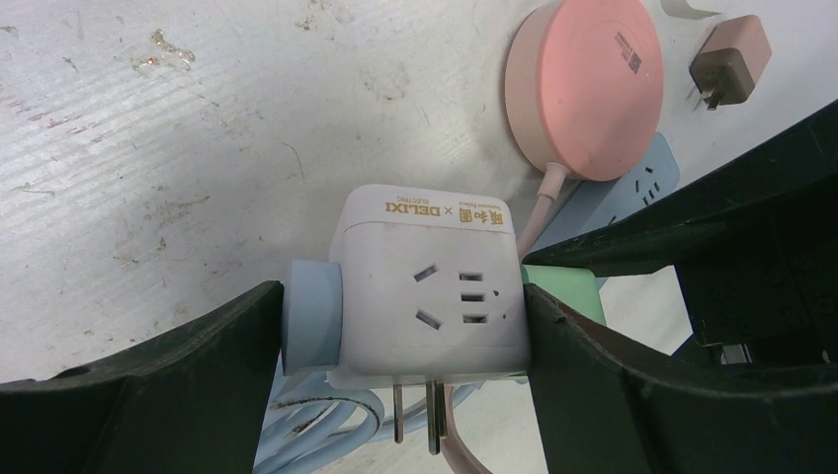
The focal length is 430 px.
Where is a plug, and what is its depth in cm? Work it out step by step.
Location: (728, 64)
Edge pixels: (705, 44), (758, 80)
Size in pixels = sqrt((758 - 705)^2 + (80 - 44)^2) = 64 px
Physical size: about 4.4 cm
Depth = focal length * physical size / size in pixels = 430 * 4.4 / 64 = 29.6 cm
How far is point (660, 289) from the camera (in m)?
0.340
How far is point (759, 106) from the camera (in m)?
0.354
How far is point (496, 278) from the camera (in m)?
0.129
